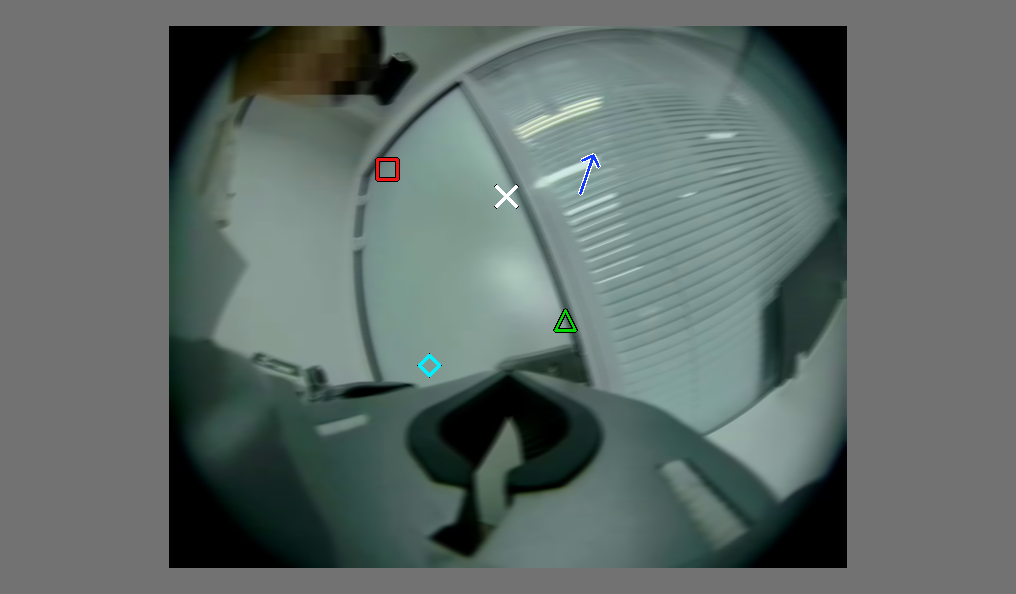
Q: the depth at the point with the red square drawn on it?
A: 593 millimeters.
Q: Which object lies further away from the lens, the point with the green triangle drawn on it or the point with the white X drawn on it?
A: The point with the white X drawn on it.
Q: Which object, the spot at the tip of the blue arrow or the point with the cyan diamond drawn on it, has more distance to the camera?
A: The point with the cyan diamond drawn on it.
